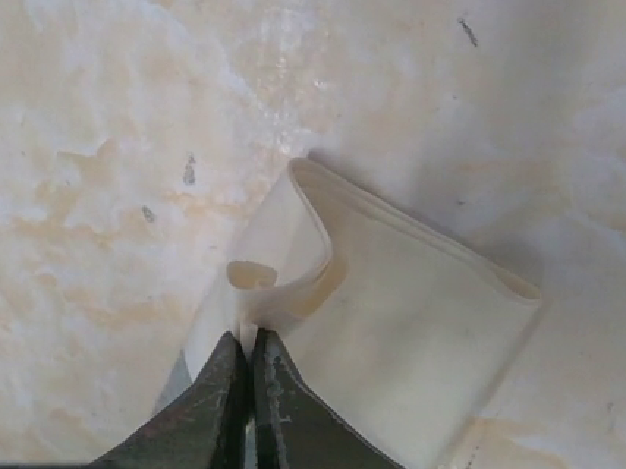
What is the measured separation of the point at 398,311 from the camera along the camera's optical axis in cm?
17.2

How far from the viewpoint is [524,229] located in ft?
0.506

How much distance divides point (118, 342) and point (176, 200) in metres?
0.072

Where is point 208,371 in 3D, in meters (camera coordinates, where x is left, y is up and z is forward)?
(0.019, -0.025, 0.112)

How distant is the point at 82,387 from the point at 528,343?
184 millimetres

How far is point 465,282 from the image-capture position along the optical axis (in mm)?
163

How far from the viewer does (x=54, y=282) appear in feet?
0.803

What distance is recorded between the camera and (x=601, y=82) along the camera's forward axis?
0.449ft

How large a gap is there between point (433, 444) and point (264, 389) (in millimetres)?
96

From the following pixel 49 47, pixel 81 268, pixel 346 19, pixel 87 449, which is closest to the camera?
pixel 346 19

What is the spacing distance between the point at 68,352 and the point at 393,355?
149 mm

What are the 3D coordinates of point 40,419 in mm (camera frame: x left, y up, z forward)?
(128, -87, 285)

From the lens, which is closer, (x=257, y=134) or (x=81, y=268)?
(x=257, y=134)

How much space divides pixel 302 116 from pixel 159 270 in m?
0.080

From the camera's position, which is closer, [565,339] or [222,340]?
[222,340]

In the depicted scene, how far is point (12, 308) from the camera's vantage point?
0.870 ft

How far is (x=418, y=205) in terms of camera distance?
0.540 ft

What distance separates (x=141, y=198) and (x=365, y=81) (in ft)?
0.291

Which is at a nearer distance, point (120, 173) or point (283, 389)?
point (283, 389)

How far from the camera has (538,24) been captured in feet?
0.454

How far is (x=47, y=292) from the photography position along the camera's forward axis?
9.82 inches

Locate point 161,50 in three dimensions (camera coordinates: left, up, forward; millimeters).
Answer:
(44, 54, 184)

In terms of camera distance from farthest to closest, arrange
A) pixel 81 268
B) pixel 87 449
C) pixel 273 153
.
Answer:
1. pixel 87 449
2. pixel 81 268
3. pixel 273 153
